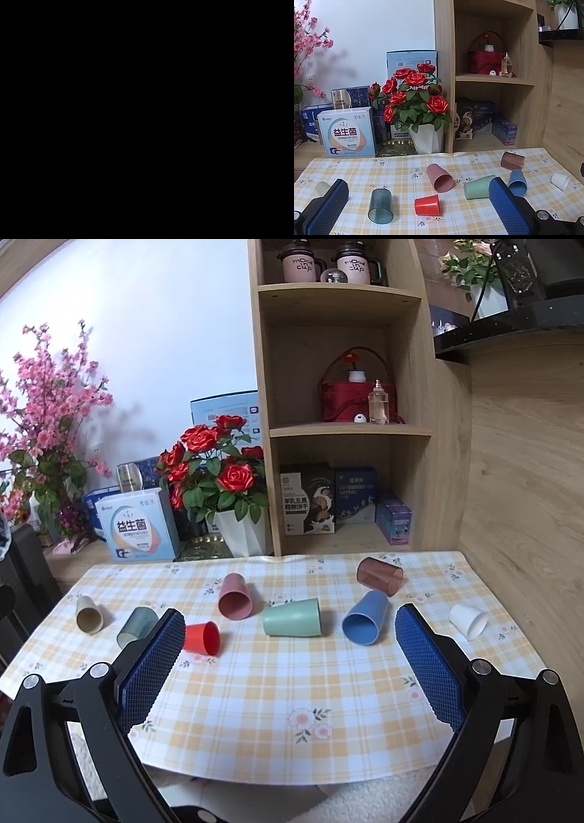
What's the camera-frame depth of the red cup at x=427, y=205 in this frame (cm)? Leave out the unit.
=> 42.7
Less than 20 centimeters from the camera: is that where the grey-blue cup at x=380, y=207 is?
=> No.
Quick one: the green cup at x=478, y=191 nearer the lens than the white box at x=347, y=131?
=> Yes.
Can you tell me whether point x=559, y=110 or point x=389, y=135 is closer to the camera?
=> point x=559, y=110
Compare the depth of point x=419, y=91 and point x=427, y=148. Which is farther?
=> point x=427, y=148
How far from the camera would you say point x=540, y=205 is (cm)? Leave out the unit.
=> 45.9
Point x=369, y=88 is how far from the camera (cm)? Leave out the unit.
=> 81.7
